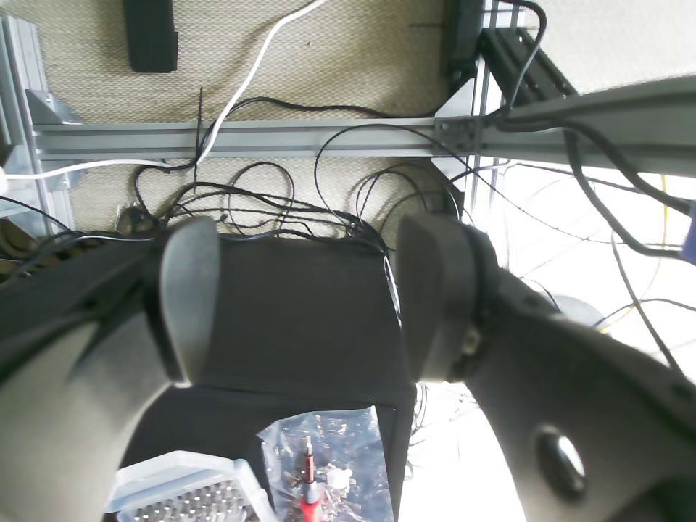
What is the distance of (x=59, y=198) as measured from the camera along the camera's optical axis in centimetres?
69.9

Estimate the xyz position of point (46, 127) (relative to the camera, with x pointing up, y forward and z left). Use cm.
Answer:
(23.5, 65.2, 53.0)

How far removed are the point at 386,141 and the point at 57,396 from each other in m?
0.629

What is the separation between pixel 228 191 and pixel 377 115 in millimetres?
301

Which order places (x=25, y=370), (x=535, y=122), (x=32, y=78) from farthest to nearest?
(x=32, y=78)
(x=535, y=122)
(x=25, y=370)

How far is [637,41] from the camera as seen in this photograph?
0.657 meters

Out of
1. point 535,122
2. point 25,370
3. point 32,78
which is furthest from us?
point 32,78

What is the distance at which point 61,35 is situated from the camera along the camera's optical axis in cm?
65.3

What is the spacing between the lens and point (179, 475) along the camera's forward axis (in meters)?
0.301

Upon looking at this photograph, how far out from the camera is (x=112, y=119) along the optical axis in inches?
27.09

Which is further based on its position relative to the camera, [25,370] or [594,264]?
[594,264]

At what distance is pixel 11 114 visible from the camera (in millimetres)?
622

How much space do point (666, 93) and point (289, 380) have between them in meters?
0.309

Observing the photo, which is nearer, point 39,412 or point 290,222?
point 39,412

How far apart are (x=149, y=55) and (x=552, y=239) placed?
2.493 feet

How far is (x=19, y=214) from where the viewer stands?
63.8cm

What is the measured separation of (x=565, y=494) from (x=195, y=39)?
2.524 feet

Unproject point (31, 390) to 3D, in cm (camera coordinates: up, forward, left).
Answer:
(-2.0, 5.6, 4.8)

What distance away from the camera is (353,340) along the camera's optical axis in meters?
0.387

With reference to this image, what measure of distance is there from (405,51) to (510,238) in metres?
0.364

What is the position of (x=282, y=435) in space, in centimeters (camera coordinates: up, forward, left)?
(-14.5, 32.1, 5.5)

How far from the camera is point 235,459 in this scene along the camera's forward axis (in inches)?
12.96

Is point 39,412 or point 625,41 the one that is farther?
point 625,41
